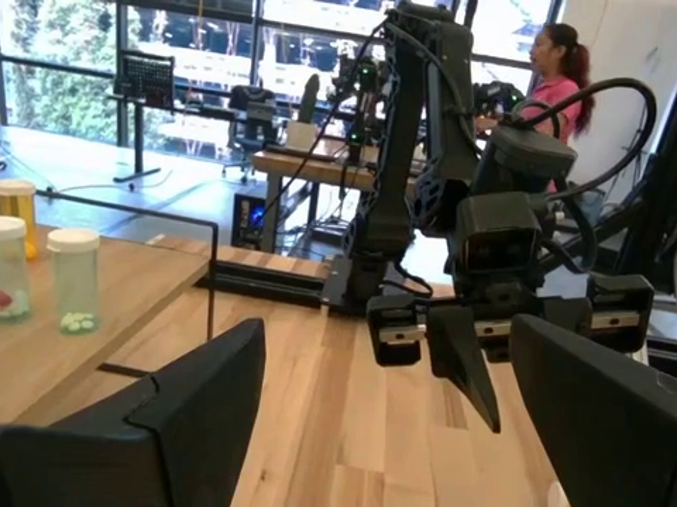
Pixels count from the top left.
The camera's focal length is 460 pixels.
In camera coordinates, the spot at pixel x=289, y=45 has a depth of 358.8 cm.
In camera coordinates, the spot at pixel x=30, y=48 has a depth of 385.1 cm.
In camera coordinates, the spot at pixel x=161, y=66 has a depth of 353.2 cm.
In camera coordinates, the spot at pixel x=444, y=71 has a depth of 45.8 cm.
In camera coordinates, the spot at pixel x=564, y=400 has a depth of 8.3 cm.
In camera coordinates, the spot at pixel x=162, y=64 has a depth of 352.8 cm.
